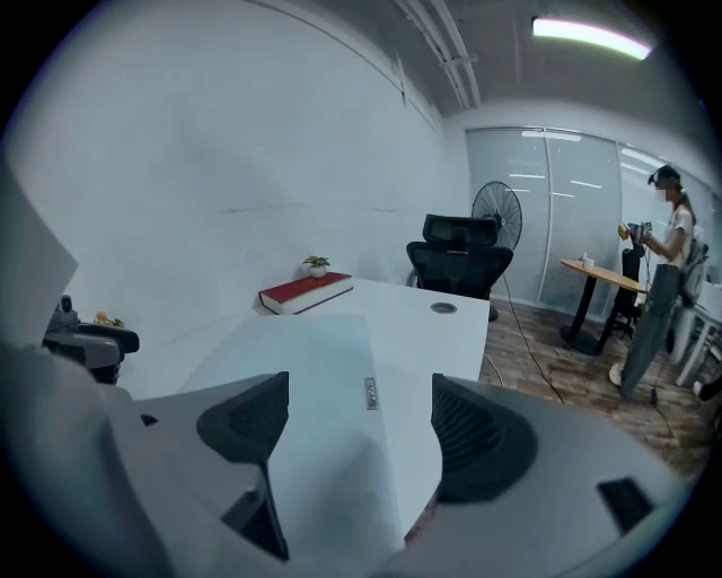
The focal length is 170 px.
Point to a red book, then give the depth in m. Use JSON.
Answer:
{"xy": [305, 292], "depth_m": 0.459}

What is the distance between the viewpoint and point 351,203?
2.452ft

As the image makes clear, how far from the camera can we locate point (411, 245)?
2.727 ft

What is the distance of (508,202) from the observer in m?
1.198

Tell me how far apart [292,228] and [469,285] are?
0.911 meters

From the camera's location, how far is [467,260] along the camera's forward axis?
0.701 m

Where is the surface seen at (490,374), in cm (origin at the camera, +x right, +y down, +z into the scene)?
(93.7, 59.0, 98.0)

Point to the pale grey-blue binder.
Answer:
(292, 362)

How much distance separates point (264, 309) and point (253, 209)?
1.036ft

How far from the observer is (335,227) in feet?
2.313

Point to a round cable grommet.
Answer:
[445, 308]

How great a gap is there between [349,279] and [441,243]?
0.471 m

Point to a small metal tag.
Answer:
(369,393)

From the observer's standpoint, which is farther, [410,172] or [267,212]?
[410,172]

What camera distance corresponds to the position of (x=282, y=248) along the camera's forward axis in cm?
54.7

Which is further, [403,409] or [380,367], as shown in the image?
[380,367]

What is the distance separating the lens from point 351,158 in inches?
26.97

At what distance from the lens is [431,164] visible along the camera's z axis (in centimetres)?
141.7

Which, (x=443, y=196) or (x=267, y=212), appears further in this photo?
(x=443, y=196)

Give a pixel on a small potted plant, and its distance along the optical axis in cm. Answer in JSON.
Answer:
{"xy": [318, 264], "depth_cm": 57.8}

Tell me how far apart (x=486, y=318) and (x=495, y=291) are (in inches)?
91.04

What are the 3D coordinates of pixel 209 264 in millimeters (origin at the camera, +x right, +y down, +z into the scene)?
(-421, -77, 381)
